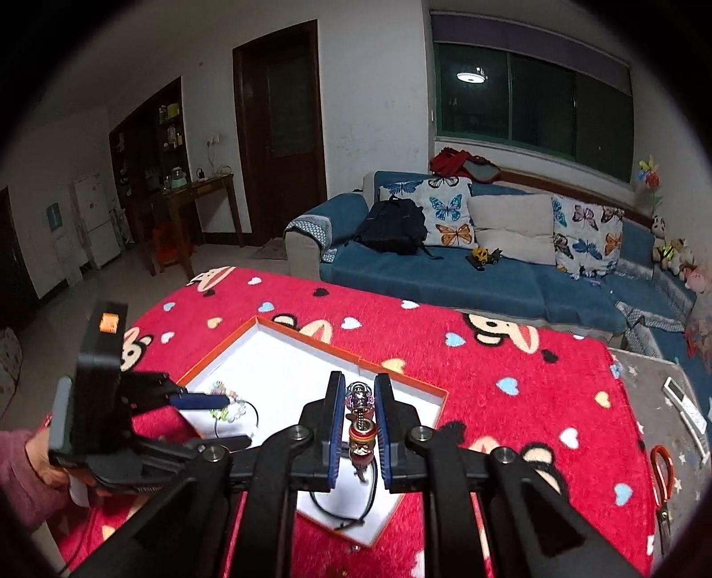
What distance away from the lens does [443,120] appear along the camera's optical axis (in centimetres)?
193.4

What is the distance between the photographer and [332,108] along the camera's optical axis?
1606mm

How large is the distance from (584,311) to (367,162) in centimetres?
168.0

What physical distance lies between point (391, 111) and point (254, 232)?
1.646m

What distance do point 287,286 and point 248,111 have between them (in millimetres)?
2211

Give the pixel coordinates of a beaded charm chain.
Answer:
[361,418]

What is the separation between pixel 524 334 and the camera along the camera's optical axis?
0.375 m

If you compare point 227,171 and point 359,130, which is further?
point 227,171

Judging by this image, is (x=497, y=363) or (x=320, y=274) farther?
(x=320, y=274)

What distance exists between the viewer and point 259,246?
2.488 m

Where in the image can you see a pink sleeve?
(23, 463)

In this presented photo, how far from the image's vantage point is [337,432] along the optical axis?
83 millimetres

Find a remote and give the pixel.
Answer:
(681,396)

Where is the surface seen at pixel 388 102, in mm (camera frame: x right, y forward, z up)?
(213, 1482, 1405)

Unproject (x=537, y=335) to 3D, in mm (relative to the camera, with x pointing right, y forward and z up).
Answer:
(289, 369, -46)

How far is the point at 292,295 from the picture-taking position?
0.501 metres

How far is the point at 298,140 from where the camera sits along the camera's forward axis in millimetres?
1947

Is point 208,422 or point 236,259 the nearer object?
point 208,422

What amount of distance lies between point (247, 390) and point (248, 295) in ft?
0.797

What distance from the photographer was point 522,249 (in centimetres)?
136.5
